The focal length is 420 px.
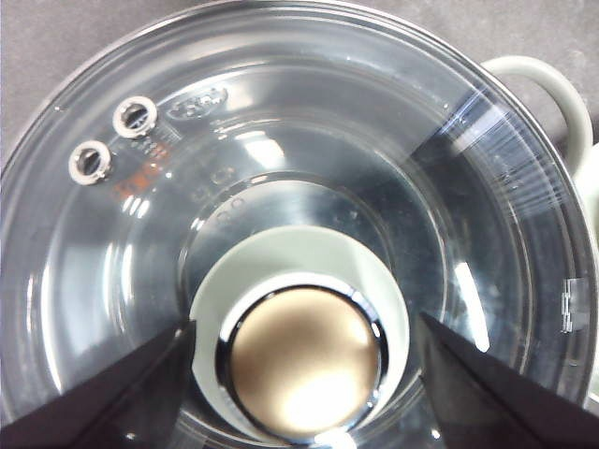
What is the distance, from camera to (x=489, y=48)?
1.034 ft

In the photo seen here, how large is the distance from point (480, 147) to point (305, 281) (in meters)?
0.12

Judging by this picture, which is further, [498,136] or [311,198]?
[311,198]

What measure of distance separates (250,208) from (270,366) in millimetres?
163

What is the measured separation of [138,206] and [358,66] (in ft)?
0.41

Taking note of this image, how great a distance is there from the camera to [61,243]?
0.593 feet

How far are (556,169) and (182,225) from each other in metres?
0.20

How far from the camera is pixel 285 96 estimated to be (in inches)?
7.72

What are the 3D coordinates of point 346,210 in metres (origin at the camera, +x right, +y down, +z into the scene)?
(0.022, -0.009, 0.264)

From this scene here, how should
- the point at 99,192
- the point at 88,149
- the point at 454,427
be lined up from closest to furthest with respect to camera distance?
the point at 454,427 < the point at 88,149 < the point at 99,192

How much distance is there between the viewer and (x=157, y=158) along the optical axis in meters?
0.20

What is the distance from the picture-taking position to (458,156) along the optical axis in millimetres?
199

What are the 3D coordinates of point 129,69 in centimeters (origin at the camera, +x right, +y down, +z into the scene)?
(-6.5, -5.5, 15.4)

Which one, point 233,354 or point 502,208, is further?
point 502,208

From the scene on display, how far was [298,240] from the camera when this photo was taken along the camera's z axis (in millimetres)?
128

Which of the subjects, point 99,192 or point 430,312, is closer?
point 99,192

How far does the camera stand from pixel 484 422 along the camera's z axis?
0.09m

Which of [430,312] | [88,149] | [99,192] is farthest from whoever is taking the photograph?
[430,312]

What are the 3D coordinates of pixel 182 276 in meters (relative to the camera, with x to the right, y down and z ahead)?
(-0.080, 0.032, 0.262)

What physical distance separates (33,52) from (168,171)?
0.18 metres

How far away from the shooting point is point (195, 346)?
12.4 cm

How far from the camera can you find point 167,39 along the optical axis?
0.15 m

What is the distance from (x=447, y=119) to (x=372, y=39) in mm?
49
